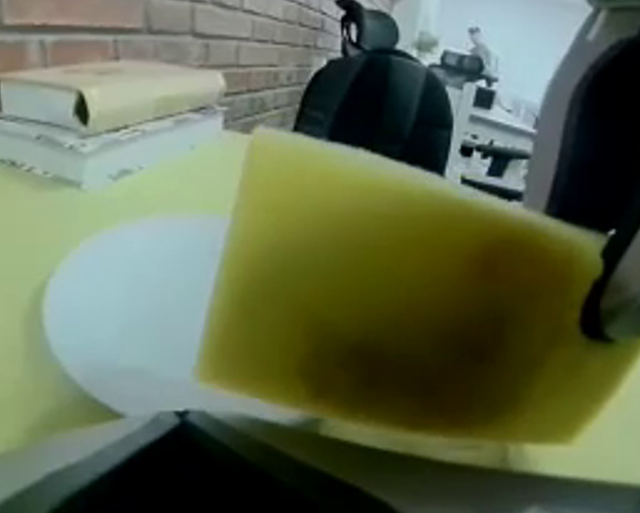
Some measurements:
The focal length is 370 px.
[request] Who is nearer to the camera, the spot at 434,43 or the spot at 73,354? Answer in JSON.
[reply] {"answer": "spot at 73,354"}
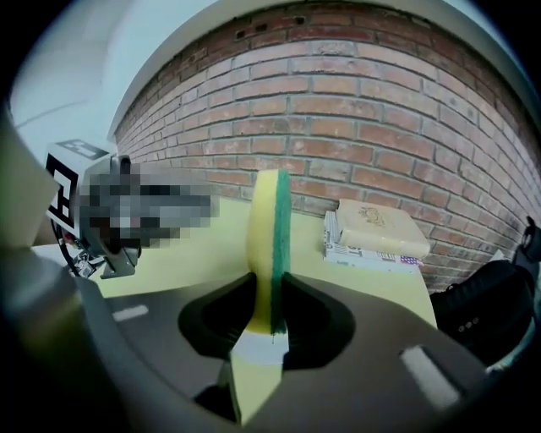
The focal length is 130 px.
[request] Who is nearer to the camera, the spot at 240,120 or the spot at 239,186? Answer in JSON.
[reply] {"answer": "spot at 240,120"}
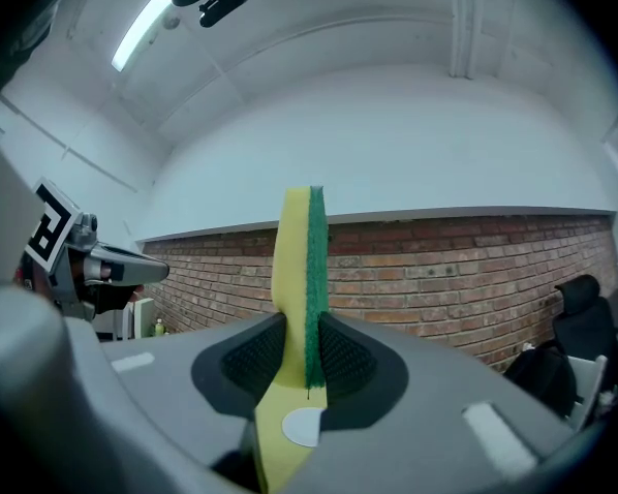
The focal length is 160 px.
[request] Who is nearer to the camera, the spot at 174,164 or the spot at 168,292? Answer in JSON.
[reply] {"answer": "spot at 168,292"}
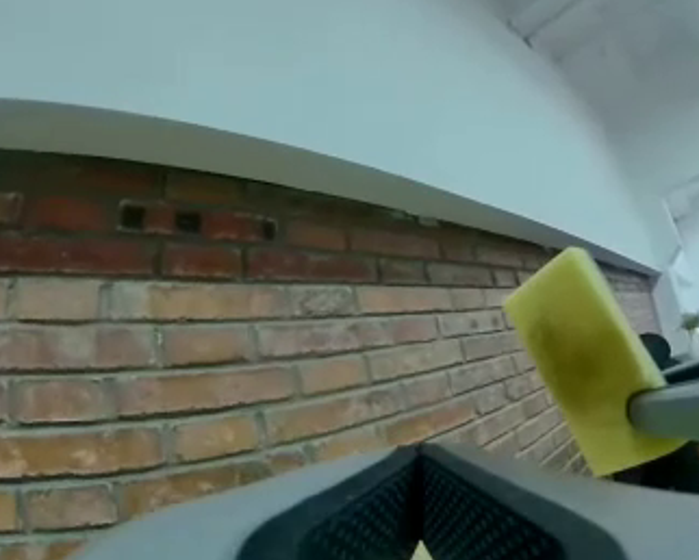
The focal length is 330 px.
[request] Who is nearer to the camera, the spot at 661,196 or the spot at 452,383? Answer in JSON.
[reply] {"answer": "spot at 452,383"}
